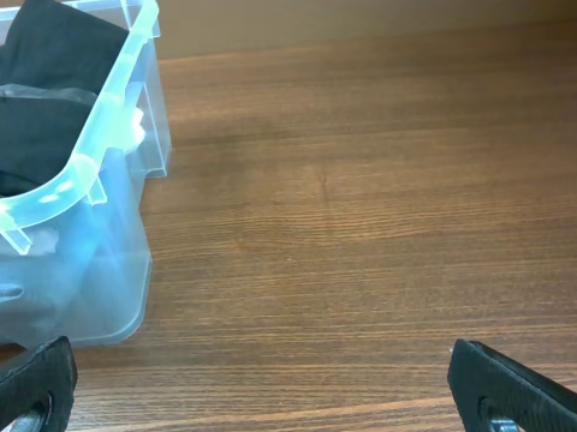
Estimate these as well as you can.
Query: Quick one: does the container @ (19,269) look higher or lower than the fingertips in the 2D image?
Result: higher
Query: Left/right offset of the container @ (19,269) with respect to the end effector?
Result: left: 0.123 meters
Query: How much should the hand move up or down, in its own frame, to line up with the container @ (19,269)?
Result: down: 0.032 meters
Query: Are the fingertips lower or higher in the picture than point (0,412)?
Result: higher
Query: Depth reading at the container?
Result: about 0.189 meters
